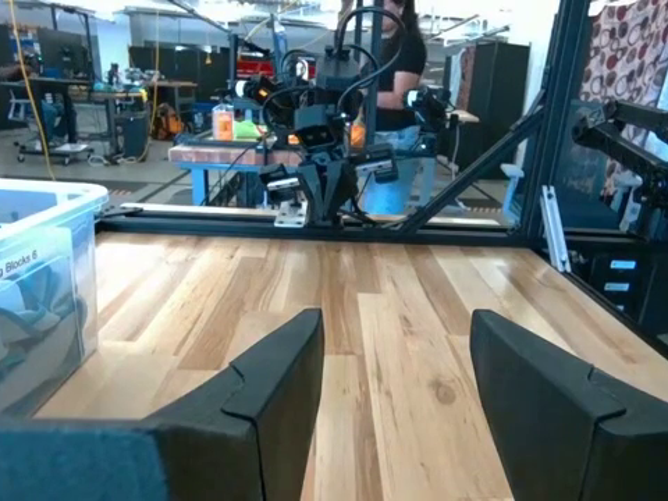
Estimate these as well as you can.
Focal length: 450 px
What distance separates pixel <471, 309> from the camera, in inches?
About 21.3 in
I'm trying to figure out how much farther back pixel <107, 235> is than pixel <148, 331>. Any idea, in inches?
About 10.6 in
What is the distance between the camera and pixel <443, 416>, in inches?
About 14.1 in
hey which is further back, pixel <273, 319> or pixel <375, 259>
Pixel <375, 259>
